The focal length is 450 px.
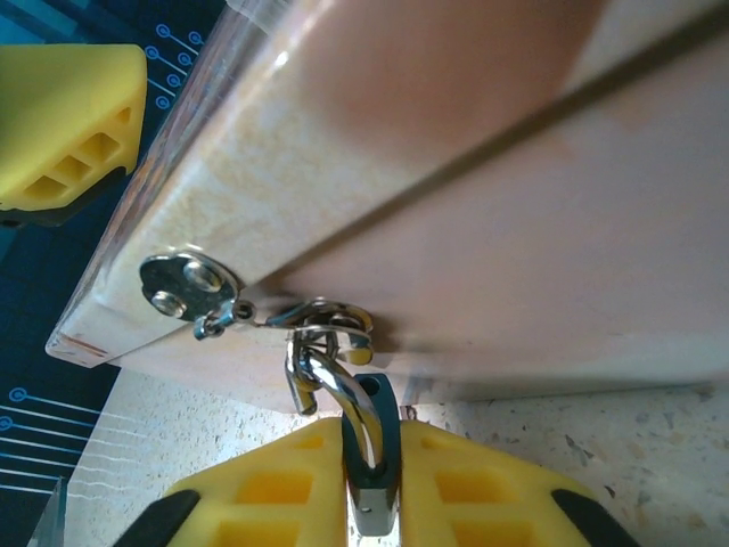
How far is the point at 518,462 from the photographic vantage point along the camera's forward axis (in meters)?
0.07

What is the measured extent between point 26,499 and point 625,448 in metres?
0.72

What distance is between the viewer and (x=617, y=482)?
8.1 centimetres

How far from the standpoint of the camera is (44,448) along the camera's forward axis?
56.9 cm

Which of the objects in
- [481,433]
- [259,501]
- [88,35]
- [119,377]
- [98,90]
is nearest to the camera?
[259,501]

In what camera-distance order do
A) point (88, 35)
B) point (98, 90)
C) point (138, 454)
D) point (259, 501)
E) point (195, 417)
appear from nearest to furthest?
point (259, 501) → point (98, 90) → point (195, 417) → point (138, 454) → point (88, 35)

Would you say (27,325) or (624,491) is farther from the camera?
(27,325)

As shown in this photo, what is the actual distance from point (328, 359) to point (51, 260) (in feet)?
2.08

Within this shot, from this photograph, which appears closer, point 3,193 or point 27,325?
point 3,193

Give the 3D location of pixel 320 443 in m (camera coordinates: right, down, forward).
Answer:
(-0.008, 0.030, 0.081)

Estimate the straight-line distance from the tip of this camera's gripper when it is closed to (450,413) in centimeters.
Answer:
3.2

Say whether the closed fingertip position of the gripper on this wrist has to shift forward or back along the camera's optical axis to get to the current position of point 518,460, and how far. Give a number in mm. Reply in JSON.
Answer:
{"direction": "back", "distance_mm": 21}

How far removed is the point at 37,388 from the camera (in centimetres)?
56.3

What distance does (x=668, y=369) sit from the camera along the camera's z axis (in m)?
0.08

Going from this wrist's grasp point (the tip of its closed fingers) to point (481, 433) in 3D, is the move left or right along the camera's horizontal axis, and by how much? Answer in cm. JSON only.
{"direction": "right", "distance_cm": 2.7}

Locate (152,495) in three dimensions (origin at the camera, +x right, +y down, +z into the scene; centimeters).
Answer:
(-13.3, 13.5, 27.4)

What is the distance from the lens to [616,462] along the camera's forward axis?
3.25 inches

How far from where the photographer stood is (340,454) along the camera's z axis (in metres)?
0.08

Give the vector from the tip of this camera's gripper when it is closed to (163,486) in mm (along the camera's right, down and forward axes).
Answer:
(-124, 91, 174)

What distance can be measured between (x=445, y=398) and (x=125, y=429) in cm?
38.6

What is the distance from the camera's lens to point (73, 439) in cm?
58.6

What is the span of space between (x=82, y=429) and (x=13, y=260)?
23.6cm

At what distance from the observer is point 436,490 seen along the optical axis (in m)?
0.07

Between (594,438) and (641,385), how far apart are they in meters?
0.01

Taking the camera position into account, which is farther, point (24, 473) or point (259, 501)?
point (24, 473)

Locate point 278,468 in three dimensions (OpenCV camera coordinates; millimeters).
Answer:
(-14, 31, 72)

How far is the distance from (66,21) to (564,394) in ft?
2.38
